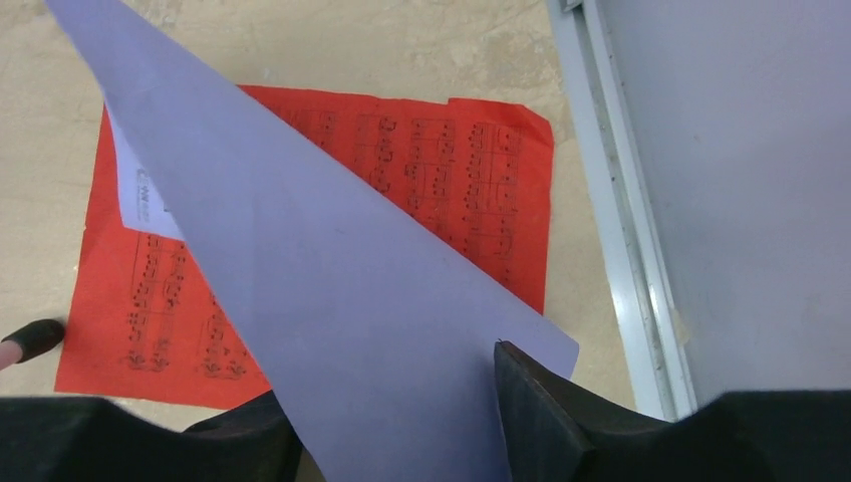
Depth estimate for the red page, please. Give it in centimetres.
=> Looking through the camera, the red page is about 28 centimeters away.
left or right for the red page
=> For alignment with the red page, the direction of travel is right.
